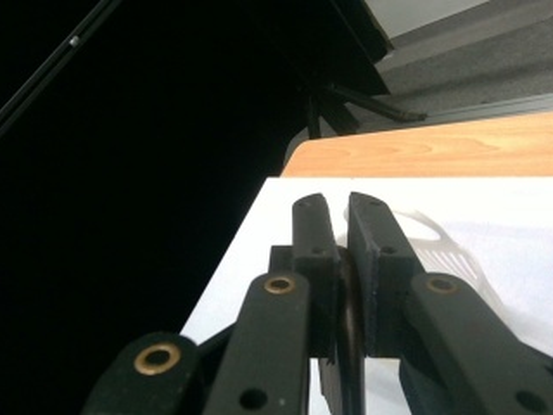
Input: Distance of the basket near column 450, row 251 relative to pixel column 196, row 206 (centimetres)? Reply in plain English.
Output: I get 109.1 cm.
Input: What is the distance between the camera and the basket near column 450, row 251 (centimetres)? Reply in plain English.
Output: It's about 25.8 cm away.
Input: Which is closer: pixel column 472, row 218, pixel column 237, row 95? Reply in plain English.
Output: It looks like pixel column 472, row 218 is nearer.
Input: Say the depth of pixel column 196, row 206. Measure in centimetres. Reply in plain English.
Output: The depth is 127.6 cm.
